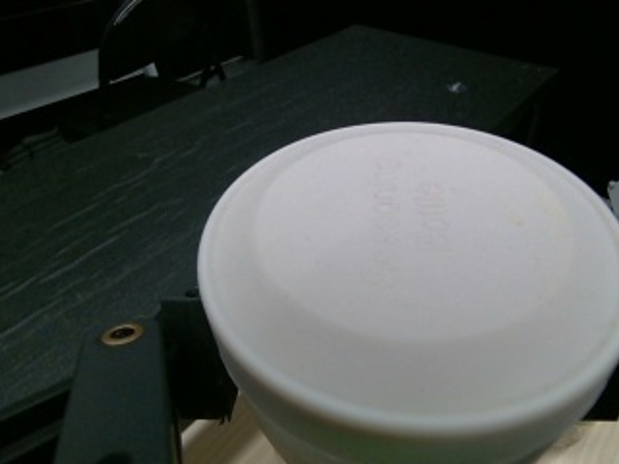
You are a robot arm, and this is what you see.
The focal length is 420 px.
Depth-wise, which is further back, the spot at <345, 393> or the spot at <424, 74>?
the spot at <424, 74>
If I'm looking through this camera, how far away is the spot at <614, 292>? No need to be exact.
65 millimetres
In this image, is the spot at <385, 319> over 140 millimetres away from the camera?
no
